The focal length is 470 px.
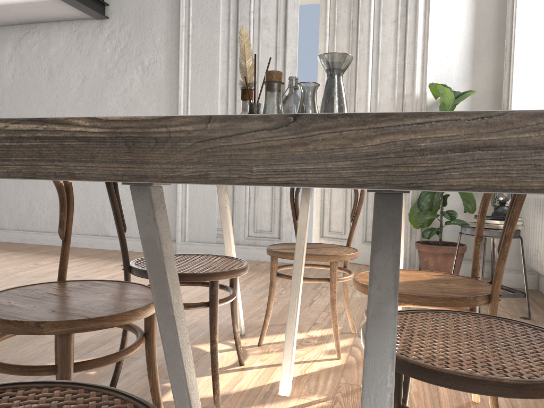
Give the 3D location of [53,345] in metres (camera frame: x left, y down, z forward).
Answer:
(0.98, 0.62, 2.12)

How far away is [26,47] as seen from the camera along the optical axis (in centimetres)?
529

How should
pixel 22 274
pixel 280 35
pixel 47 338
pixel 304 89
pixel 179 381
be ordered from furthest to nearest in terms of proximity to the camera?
1. pixel 280 35
2. pixel 22 274
3. pixel 47 338
4. pixel 304 89
5. pixel 179 381

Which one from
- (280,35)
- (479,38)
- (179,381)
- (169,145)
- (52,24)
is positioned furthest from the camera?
(52,24)

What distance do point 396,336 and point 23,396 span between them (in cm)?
52

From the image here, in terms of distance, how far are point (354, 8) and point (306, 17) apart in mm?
39860

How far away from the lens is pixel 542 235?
2.97 meters

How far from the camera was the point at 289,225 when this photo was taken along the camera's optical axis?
455 centimetres

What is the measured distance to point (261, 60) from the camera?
458cm

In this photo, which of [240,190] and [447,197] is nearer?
[447,197]

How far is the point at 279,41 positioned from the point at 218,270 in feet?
11.2

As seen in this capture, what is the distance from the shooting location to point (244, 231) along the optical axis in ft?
15.4

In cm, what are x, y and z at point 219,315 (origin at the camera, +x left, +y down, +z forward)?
(30, 61, 266)

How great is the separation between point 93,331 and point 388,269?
81.8 inches

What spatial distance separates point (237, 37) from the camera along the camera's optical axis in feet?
15.2

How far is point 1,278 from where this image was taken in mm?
3478

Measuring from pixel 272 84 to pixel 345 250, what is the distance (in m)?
1.36

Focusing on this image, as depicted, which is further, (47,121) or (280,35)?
(280,35)

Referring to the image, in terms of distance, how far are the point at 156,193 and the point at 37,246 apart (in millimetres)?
5055

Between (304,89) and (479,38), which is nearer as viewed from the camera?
(304,89)

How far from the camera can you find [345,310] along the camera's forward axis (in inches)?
112

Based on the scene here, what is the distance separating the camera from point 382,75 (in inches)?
173

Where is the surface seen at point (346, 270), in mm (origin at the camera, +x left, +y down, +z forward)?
(-368, 309, 2324)
